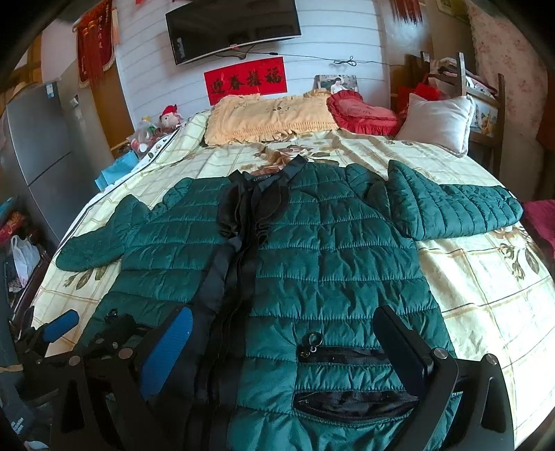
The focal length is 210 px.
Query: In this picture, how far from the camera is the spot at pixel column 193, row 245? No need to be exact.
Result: about 0.29 m
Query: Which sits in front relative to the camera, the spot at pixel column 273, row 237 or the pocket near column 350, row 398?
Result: the pocket near column 350, row 398
